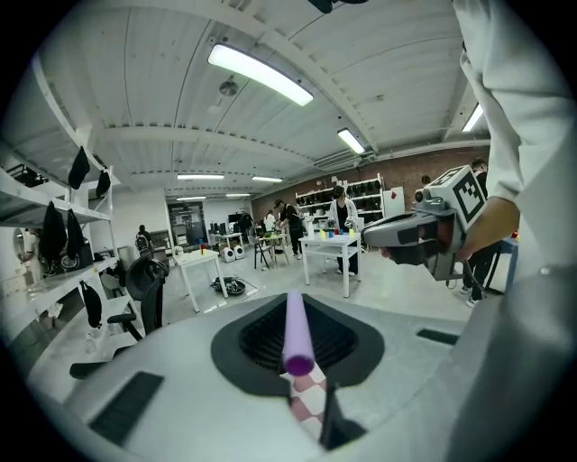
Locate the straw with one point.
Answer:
[296, 332]

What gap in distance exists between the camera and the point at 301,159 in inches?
147.38

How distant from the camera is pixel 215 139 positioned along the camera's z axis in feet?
6.765

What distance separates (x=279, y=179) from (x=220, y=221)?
3.002 m

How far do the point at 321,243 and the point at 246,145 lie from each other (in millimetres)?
2461

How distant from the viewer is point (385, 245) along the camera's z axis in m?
0.171

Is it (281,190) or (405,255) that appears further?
(281,190)

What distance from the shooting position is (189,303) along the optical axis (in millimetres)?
1730

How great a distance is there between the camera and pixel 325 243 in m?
1.751

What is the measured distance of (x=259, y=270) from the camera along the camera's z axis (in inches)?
117.72

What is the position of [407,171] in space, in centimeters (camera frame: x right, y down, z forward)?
(331.8, -161.9, 301.2)

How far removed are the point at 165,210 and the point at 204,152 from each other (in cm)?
270.1

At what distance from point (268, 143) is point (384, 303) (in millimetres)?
3605

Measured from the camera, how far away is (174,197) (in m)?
4.245

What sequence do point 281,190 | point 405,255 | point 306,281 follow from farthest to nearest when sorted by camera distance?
point 281,190 → point 306,281 → point 405,255

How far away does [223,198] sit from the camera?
531.3cm

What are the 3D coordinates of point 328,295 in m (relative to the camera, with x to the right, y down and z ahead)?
(0.533, 0.938, 1.759)
